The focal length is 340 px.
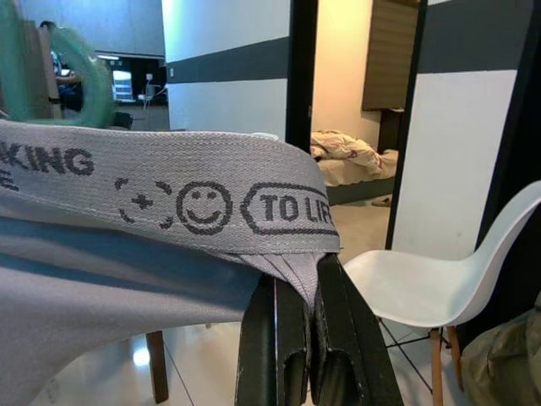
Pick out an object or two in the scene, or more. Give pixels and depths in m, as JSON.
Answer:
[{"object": "grey waistband", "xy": [170, 199], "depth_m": 0.097}]

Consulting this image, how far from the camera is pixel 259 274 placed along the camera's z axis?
0.305 feet

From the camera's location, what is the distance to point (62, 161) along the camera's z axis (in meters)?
0.103

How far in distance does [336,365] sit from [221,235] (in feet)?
0.145

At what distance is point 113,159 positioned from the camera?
98mm

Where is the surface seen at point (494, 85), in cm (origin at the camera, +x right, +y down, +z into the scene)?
(61.5, -31.1, 93.7)

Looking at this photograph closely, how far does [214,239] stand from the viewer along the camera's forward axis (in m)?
0.095

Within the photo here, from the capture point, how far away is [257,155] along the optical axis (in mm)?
86

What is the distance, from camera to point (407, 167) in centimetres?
111.0

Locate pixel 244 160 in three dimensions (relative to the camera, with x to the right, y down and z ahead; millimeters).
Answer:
(-6, -10, 85)

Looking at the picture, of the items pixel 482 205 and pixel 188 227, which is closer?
pixel 188 227

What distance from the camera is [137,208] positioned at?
0.324ft

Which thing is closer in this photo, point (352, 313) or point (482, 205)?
point (352, 313)

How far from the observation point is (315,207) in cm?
10.5

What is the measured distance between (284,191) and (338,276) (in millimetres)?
26

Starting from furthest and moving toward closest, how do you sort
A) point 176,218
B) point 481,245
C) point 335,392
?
point 481,245, point 176,218, point 335,392

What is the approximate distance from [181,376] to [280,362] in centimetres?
112.6
